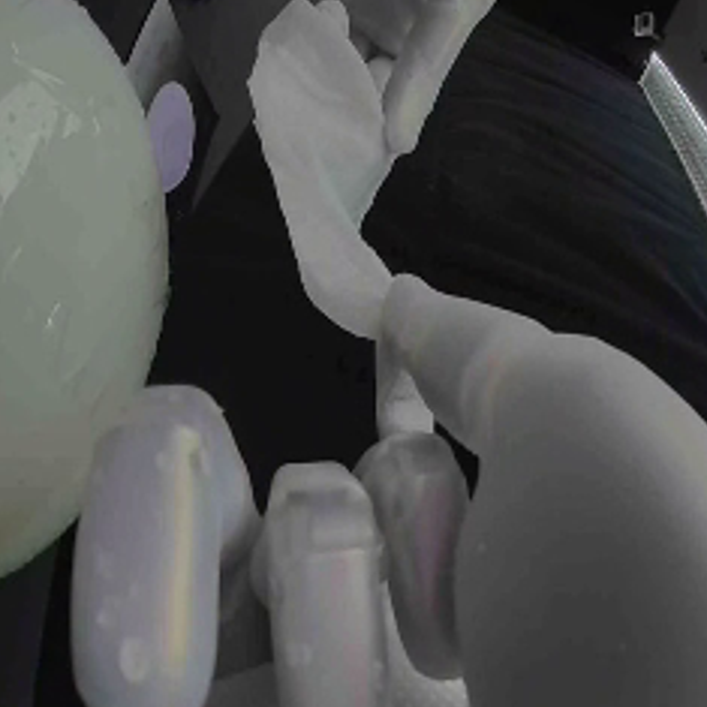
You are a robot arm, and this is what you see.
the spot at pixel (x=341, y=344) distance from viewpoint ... 786 mm
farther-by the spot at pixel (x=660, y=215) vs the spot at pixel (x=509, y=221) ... 200 mm
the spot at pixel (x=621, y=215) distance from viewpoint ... 1178 mm
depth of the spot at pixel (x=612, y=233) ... 1113 mm
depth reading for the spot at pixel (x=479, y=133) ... 1242 mm
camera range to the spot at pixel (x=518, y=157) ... 1212 mm
